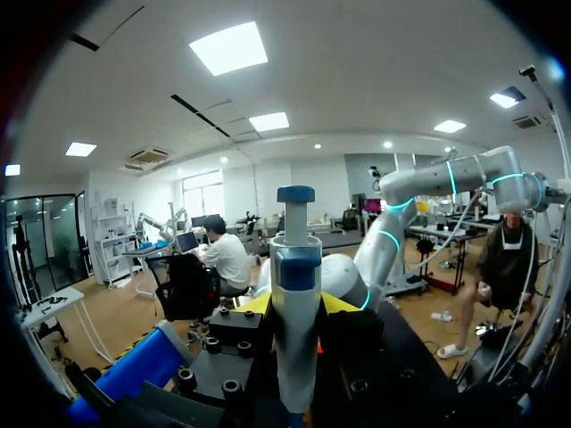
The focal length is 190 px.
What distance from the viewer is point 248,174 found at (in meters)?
5.186

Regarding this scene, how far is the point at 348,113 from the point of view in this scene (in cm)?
272.0

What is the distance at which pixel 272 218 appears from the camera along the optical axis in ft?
16.501

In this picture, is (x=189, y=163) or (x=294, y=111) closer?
(x=294, y=111)

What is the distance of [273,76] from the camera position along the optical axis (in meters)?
1.634

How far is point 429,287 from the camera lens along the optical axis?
191.4 centimetres

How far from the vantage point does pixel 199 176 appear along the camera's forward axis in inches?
205.67

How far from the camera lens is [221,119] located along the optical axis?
8.091 ft

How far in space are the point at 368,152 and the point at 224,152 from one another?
13.013ft

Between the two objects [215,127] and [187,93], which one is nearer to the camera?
[187,93]

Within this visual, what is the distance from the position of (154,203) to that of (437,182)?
6066 mm

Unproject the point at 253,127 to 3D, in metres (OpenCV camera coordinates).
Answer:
(-0.719, -1.702, 3.001)

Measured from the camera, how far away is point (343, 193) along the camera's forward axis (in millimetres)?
5219

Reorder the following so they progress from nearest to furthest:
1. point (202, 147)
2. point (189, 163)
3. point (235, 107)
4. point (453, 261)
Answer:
1. point (235, 107)
2. point (453, 261)
3. point (202, 147)
4. point (189, 163)

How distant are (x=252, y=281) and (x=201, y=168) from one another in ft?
11.879

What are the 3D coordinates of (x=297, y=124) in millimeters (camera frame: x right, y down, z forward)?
(57, -1795, 3118)

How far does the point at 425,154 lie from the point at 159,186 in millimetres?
8536

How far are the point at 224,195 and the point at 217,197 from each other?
271 mm

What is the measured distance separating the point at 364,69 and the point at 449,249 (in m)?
3.908

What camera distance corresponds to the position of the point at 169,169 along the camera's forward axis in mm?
3999

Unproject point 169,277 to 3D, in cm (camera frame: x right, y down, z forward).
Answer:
(-95.8, 41.9, 117.5)

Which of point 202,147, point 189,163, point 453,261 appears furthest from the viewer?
point 189,163
